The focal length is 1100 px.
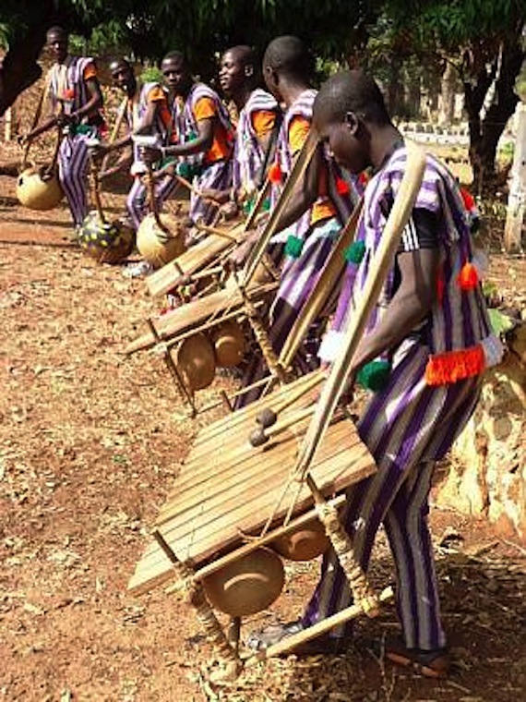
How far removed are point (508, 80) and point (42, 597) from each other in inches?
514

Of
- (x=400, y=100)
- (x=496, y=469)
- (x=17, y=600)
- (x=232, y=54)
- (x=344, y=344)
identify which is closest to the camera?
(x=344, y=344)

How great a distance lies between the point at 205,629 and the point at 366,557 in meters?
0.67

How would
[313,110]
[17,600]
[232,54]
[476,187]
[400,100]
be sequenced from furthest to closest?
[400,100] → [476,187] → [232,54] → [17,600] → [313,110]

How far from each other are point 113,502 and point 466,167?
1605cm

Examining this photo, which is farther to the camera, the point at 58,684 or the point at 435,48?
the point at 435,48

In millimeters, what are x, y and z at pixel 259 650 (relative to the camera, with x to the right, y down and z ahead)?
(-8, 785, 2895)

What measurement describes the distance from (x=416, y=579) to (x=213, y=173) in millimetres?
4542

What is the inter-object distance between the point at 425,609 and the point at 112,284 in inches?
216

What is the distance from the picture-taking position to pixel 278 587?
8.96 feet

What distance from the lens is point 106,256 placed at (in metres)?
8.84

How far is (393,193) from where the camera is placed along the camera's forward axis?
9.56ft

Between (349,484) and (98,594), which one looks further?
(98,594)

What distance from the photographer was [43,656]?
3.55 metres

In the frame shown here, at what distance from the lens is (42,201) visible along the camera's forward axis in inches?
361

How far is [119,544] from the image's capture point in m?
4.33

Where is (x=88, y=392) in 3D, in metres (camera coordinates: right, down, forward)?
(-0.95, 0.22, 5.99)

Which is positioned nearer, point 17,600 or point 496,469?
point 17,600

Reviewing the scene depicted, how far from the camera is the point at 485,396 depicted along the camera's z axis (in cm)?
477

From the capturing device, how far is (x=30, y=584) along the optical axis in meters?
4.00

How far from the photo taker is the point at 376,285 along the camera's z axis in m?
2.67

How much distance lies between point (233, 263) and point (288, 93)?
2.46 feet

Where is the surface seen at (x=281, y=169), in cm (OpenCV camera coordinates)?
(8, -75, 457)
